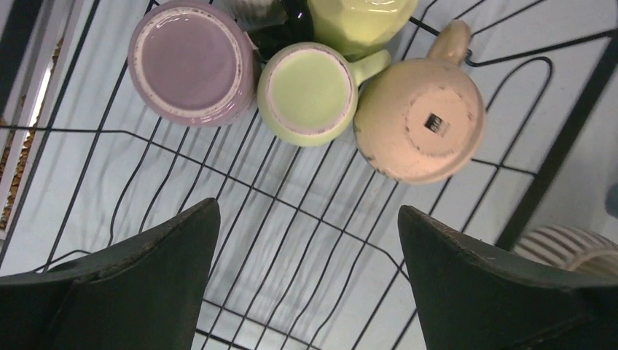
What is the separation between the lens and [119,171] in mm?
328

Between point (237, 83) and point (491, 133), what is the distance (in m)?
0.279

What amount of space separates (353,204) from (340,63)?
0.181m

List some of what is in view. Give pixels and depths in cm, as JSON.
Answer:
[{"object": "green cup", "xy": [310, 91], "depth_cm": 20.3}, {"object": "lilac cup", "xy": [191, 62], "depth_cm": 20.9}, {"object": "tan cup", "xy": [419, 120], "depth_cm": 21.9}, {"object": "dish rack", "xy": [562, 135], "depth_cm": 19.1}]

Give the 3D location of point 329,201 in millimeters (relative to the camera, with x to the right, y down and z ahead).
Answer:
(20, 28, 344)

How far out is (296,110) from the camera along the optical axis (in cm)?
20.4

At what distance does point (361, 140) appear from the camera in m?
0.246

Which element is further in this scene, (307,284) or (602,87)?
(307,284)

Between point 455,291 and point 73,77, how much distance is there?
14.96 inches

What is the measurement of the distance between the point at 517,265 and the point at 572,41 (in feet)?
1.229

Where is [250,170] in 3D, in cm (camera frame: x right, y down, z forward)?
(-6.4, -0.6, 33.4)

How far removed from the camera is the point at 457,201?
0.351 metres

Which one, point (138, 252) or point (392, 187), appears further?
point (392, 187)

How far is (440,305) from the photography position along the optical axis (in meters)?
0.101

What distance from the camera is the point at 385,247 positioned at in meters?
0.356

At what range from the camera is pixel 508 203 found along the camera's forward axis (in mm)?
355

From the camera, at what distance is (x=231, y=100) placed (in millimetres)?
217

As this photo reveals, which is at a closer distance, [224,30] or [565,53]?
[224,30]
